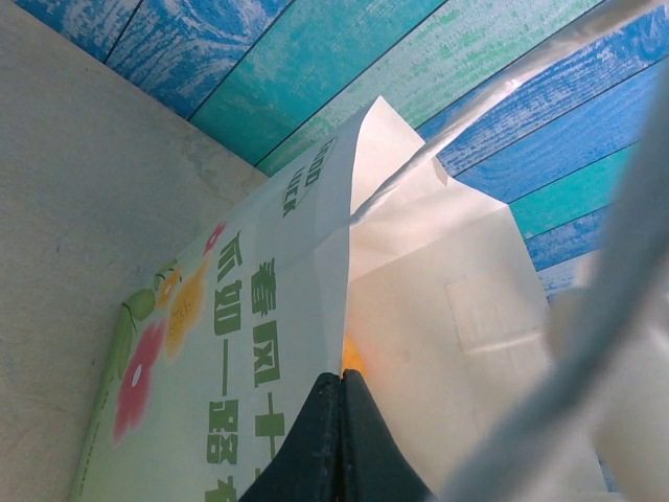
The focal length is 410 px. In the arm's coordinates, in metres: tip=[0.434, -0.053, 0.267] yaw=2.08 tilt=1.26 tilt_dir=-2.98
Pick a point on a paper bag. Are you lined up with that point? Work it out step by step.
Paper bag: at (224, 344)
Where the gripper would land, going straight down: (26, 487)
Gap right in the image ~ 0.007 m
Gap up in the image ~ 0.035 m
Image right, in the arm's axes = (cos(yaw), sin(yaw)) = (cos(2.08), sin(2.08)) = (-0.487, 0.873)
Image up, in the arm's axes = (-sin(yaw), cos(yaw)) = (-0.873, -0.487)
Move = gap right * image right + gap up * image up = 0.007 * (-0.487, 0.873) + 0.035 * (-0.873, -0.487) = (-0.034, -0.011) m
New position = tip + move = (0.434, -0.053) + (-0.034, -0.011) = (0.400, -0.064) m
Distance to move = sqrt((-0.034)**2 + (-0.011)**2) = 0.036 m
Lined up (within 0.02 m)? 0.036 >= 0.02, so no
